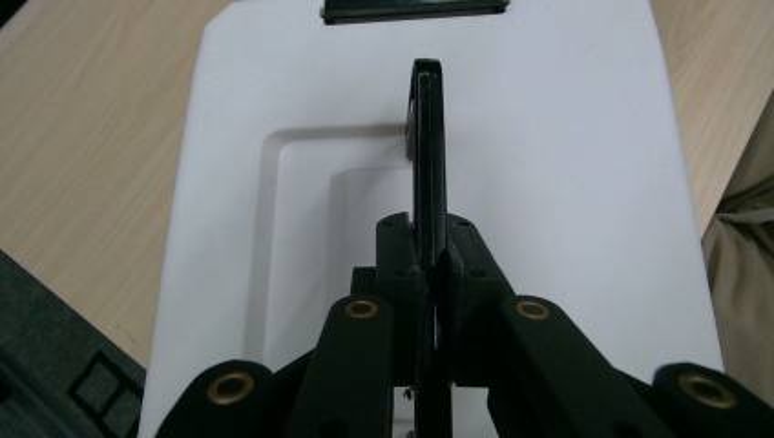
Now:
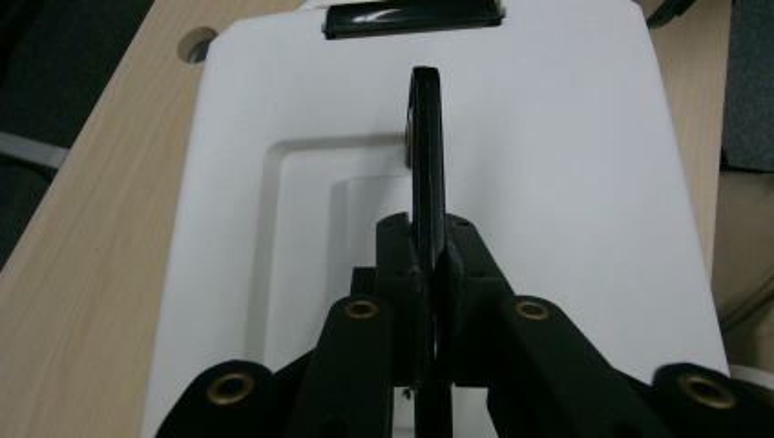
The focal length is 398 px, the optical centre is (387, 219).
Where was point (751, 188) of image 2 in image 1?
out of view
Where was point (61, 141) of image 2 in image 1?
out of view
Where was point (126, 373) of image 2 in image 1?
[178, 37]
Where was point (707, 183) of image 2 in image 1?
out of view
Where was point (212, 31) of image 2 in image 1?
out of view
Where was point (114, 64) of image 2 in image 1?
out of view
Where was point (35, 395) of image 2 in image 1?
[93, 42]
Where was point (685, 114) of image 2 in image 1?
out of view
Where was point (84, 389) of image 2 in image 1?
[137, 45]
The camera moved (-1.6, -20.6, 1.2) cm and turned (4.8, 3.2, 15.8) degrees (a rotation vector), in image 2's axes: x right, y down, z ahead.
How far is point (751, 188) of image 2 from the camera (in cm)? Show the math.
Same point in image 1: out of view, so can't triangulate
Depth by eye ≈ 40.2 cm
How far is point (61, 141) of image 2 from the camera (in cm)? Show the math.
Same point in image 1: out of view, so can't triangulate
Depth by eye ≈ 135.7 cm
